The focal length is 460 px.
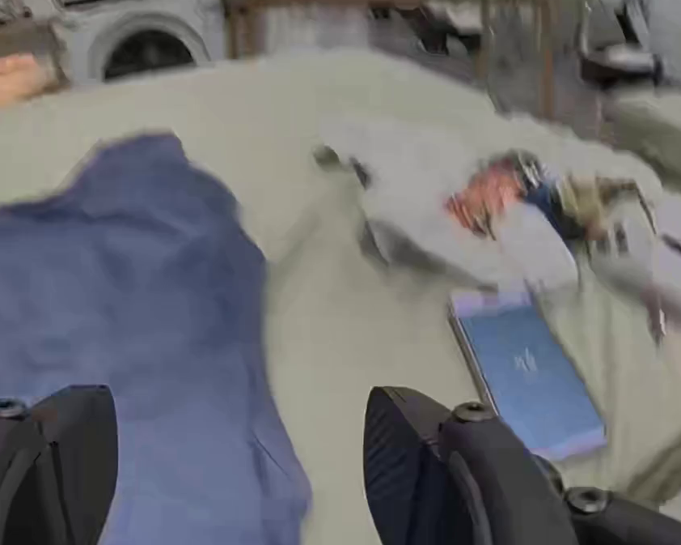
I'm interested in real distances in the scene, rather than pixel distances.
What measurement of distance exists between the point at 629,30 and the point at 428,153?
3962 millimetres

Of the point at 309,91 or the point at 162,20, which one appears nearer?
the point at 309,91

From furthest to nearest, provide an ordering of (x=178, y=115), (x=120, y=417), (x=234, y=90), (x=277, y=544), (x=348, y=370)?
(x=234, y=90) > (x=178, y=115) > (x=348, y=370) > (x=120, y=417) > (x=277, y=544)

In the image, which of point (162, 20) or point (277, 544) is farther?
point (162, 20)

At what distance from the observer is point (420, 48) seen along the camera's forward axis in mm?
4394

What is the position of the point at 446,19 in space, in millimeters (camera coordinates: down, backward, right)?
(-2302, -3870, 1108)

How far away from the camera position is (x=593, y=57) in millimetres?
3206

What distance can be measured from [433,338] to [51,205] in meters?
0.420

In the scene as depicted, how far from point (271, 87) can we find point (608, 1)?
374.4 centimetres

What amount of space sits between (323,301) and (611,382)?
228 mm

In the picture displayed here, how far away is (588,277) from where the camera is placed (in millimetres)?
373

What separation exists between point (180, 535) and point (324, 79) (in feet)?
2.950

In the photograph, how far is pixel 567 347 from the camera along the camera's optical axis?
0.321 meters

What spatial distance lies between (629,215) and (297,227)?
33.3cm

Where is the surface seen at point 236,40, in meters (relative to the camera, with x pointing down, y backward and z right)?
(-0.873, -1.554, -0.372)

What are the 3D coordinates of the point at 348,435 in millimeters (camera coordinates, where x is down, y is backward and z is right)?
(100, -278, 8)

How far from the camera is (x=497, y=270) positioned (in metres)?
0.382

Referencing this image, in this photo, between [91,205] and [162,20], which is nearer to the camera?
[91,205]

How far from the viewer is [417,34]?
13.412 feet

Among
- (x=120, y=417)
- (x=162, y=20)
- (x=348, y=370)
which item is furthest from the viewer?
(x=162, y=20)

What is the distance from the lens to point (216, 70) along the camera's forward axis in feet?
3.323

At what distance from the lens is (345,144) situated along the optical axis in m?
0.570

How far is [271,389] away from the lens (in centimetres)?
30.2
